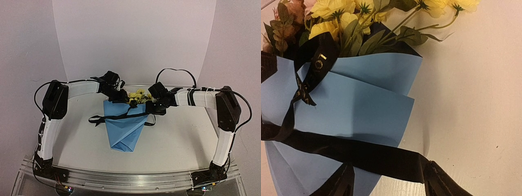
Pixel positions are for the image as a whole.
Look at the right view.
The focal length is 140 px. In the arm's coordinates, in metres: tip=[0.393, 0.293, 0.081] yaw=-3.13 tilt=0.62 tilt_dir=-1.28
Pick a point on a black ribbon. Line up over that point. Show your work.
Black ribbon: at (367, 157)
Going straight down, the gripper lands at: (394, 163)
Offset right in the image ≈ -0.024 m
Offset up in the image ≈ 0.003 m
Image right, in the arm's axes = (cos(yaw), sin(yaw)) = (cos(-3.13), sin(-3.13)) = (-1.000, -0.012)
Image up, in the arm's axes = (-sin(yaw), cos(yaw)) = (0.012, -1.000)
Move = offset right * image right + offset up * image up = -0.024 * (-1.000, -0.012) + 0.003 * (0.012, -1.000) = (0.024, -0.003) m
Target = tip + move = (0.393, 0.293) + (0.024, -0.003) = (0.417, 0.290) m
Length of the move = sqrt(0.024^2 + (-0.003)^2) = 0.024 m
Lined up to begin with (within 0.02 m)? 0.024 >= 0.02, so no
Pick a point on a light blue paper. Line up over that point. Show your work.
Light blue paper: at (363, 102)
Going straight down, the gripper lands at: (394, 163)
Offset right in the image ≈ -0.028 m
Offset up in the image ≈ 0.051 m
Image right, in the arm's axes = (cos(yaw), sin(yaw)) = (cos(-3.13), sin(-3.13)) = (-1.000, -0.012)
Image up, in the arm's axes = (-sin(yaw), cos(yaw)) = (0.012, -1.000)
Move = offset right * image right + offset up * image up = -0.028 * (-1.000, -0.012) + 0.051 * (0.012, -1.000) = (0.029, -0.051) m
Target = tip + move = (0.393, 0.293) + (0.029, -0.051) = (0.422, 0.242) m
Length of the move = sqrt(0.029^2 + (-0.051)^2) = 0.059 m
Lined up to begin with (within 0.02 m)? 0.059 >= 0.02, so no
